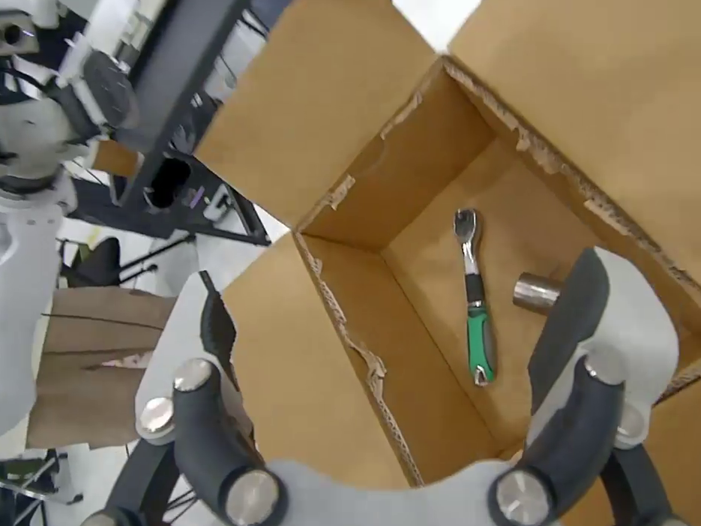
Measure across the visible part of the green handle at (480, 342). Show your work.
Actual span ≈ 8.1 cm
Edges: (477, 307), (484, 385)
Span in pixels = √((484 − 477)² + (385 − 307)²) = 78 px
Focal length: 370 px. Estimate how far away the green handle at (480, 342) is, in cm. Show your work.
Depth = focal length × actual span / span in pixels = 370 × 8.1 / 78 = 38.4 cm
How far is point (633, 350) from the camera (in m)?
0.07
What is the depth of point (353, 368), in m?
0.31
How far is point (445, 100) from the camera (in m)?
0.35
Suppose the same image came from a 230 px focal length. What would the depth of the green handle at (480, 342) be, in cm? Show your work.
Depth = focal length × actual span / span in pixels = 230 × 8.1 / 78 = 23.9 cm
